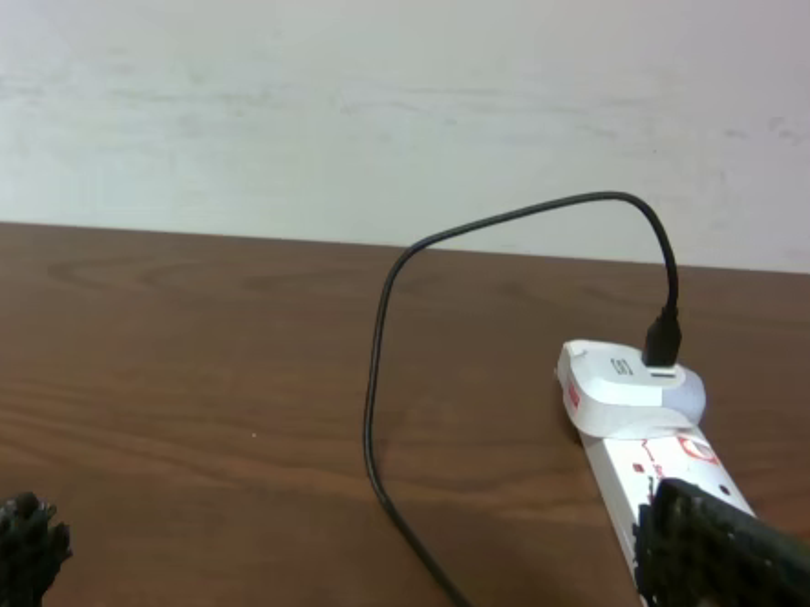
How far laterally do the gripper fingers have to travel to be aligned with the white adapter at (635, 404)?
Right 6.5 inches.
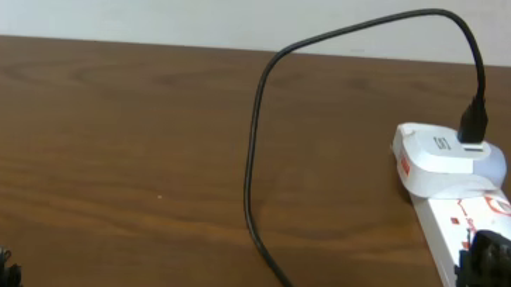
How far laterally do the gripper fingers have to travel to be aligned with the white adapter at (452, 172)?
Right 6.4 inches.
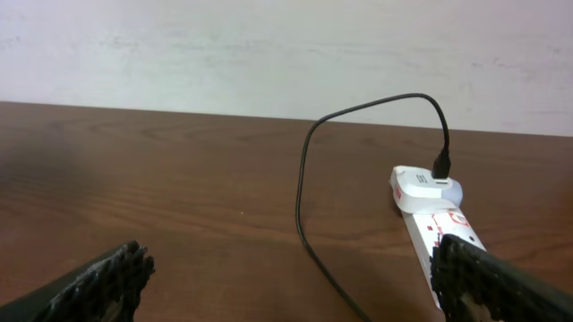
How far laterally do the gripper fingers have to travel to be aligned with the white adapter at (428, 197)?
Right 6.4 inches.
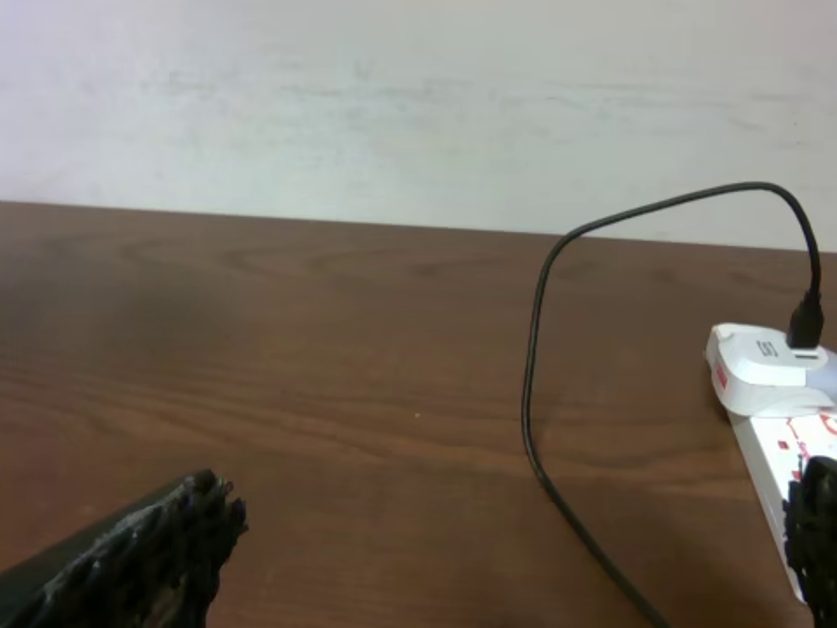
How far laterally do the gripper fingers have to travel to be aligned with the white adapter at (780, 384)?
Right 6.4 inches.
